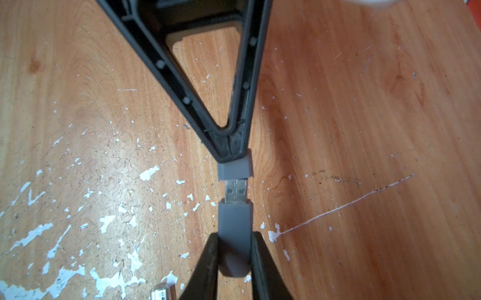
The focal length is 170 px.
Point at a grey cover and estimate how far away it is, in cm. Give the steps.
Location: (235, 168)
Endpoints: (217, 166), (252, 163)
Size in the image = √((252 − 217)² + (166 − 163)²) = 35 px
Actual size ≈ 1.8 cm
Depth = focal length × actual size ÷ size in the image = 170 × 1.8 ÷ 35 = 8.7 cm
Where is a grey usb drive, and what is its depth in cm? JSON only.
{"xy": [235, 221], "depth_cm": 9.3}
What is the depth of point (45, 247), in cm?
15.7
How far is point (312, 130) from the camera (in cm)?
20.1
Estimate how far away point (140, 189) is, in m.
0.173
